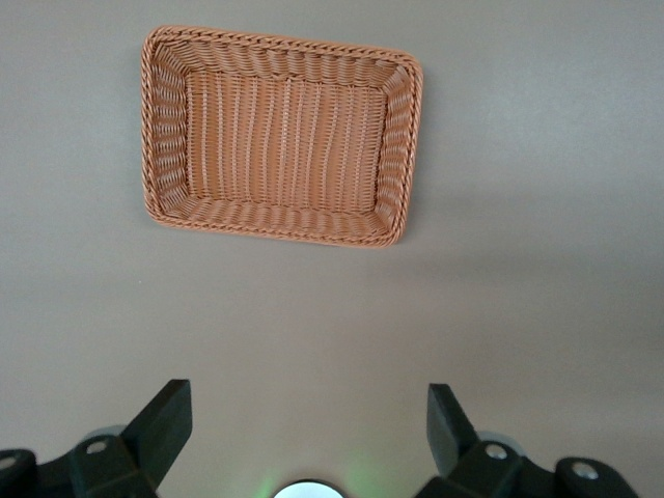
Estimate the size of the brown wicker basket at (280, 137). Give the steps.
Physical size ≈ 34.5 cm
Edges: (142, 122), (414, 152)
Size in pixels = √((414 − 142)² + (152 − 122)²) = 274 px
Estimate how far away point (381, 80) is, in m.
0.524
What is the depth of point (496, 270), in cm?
60.3
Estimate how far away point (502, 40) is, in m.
0.533
